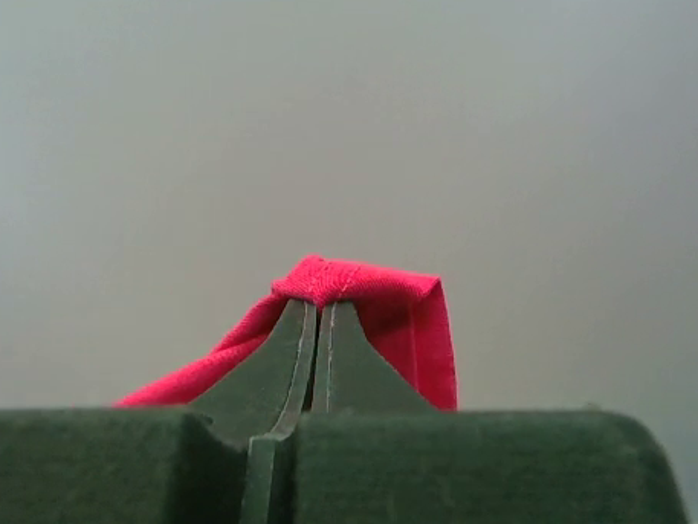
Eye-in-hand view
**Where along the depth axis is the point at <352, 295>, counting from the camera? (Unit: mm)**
approx. 136 mm

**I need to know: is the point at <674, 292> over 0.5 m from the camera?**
yes

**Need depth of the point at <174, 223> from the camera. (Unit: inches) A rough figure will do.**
approx. 32 in

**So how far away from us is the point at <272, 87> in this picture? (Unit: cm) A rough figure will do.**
approx. 70 cm

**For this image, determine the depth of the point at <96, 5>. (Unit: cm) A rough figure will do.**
approx. 70 cm

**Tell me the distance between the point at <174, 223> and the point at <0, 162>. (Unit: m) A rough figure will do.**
approx. 0.27 m

